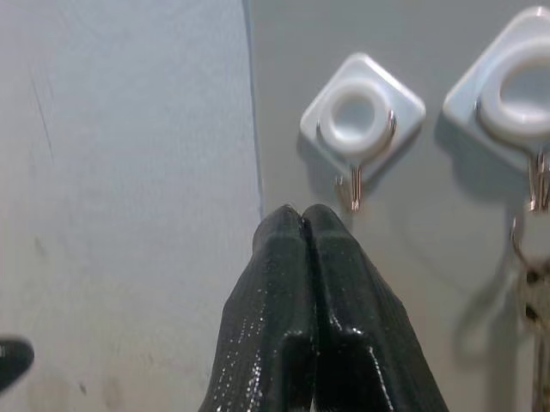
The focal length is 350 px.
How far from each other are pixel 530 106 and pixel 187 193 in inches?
6.67

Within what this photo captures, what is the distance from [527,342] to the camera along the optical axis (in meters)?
0.121

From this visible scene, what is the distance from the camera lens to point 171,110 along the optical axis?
0.212m

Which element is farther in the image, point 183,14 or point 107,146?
point 107,146

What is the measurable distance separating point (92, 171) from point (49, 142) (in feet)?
0.189

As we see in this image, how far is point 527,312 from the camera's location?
12.1 centimetres

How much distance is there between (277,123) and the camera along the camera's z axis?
6.74 inches

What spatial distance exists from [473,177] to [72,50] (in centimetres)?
26.8

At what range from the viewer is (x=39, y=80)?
0.904 feet

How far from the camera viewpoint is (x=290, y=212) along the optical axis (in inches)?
3.84

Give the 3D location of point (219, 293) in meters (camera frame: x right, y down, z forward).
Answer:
(-0.031, 0.053, 0.204)

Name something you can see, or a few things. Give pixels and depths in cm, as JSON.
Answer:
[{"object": "empty hook", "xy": [354, 191], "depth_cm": 14.9}]

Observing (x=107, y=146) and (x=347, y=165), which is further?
(x=107, y=146)

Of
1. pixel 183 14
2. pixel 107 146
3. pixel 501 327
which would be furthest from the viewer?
pixel 107 146

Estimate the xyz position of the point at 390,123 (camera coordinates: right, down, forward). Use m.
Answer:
(0.045, -0.030, 0.131)

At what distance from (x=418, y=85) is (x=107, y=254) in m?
0.236

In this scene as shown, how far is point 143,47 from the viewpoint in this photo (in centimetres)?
21.3

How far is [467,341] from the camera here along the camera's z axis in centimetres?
13.2
